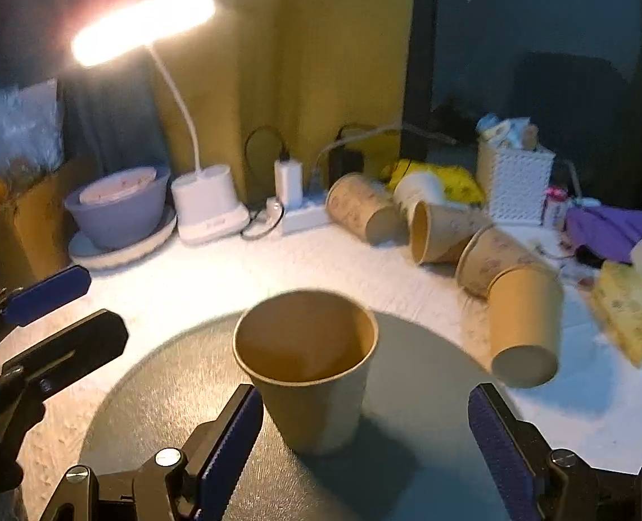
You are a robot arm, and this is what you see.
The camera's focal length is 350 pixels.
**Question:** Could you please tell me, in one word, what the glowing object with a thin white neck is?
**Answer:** Lamp

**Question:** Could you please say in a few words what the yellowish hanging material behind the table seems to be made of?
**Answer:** Some kind of fabric

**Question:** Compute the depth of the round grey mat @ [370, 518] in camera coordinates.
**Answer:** 15.0cm.

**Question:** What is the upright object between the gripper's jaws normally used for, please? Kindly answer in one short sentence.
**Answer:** It is normally used for holding drinks.

